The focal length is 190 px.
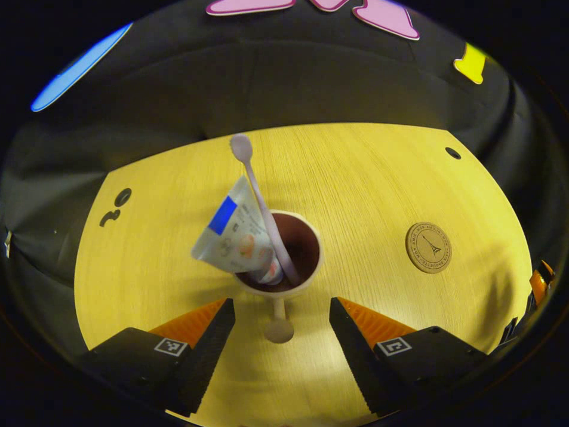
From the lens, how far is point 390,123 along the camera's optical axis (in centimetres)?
41.2

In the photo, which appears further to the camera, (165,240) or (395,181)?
(395,181)

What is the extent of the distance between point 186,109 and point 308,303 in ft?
1.397

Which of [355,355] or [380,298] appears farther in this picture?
[380,298]

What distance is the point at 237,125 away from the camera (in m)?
0.373

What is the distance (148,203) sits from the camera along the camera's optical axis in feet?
0.969

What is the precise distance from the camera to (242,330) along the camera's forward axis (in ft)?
0.592

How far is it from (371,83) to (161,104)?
1.395 feet

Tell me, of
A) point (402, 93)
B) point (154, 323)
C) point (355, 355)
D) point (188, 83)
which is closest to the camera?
point (355, 355)

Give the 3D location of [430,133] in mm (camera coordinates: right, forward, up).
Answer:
(450, 412, 284)

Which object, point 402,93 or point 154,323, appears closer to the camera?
point 154,323

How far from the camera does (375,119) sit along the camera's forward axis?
40.0 cm

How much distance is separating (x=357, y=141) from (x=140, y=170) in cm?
51.0

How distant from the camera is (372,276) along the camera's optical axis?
8.34 inches

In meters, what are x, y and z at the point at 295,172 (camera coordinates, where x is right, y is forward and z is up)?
(0.019, 0.316, 0.078)

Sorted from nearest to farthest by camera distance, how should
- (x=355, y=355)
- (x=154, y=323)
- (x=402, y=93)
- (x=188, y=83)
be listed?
(x=355, y=355) → (x=154, y=323) → (x=188, y=83) → (x=402, y=93)

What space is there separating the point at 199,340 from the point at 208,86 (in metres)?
0.393

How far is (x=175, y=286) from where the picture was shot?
209mm

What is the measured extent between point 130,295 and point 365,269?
0.344 metres

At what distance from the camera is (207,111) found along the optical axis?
31.3 centimetres

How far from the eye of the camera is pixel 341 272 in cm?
21.8

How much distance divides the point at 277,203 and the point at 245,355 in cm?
23.9

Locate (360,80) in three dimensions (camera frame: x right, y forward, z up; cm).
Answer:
(15.6, 27.7, 30.8)
